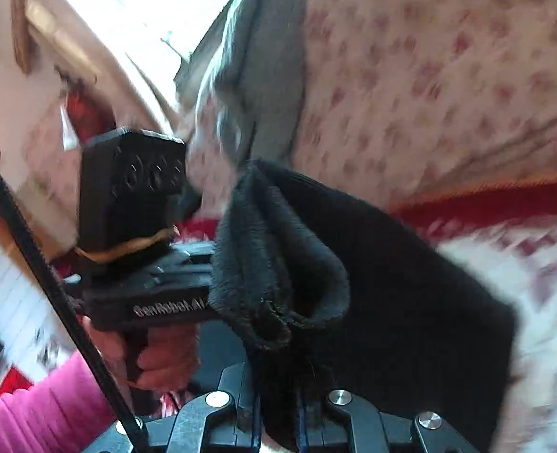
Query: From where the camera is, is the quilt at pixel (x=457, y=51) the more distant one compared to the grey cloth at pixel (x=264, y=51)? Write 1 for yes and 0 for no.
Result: 0
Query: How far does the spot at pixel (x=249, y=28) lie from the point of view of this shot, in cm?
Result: 55.0 centimeters
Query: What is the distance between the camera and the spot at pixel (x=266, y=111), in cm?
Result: 61.9 centimeters
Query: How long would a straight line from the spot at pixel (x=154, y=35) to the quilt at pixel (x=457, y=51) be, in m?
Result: 1.426 meters
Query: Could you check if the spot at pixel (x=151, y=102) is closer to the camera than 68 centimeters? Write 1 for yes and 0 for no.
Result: 0
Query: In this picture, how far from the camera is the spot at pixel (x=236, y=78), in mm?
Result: 639 millimeters
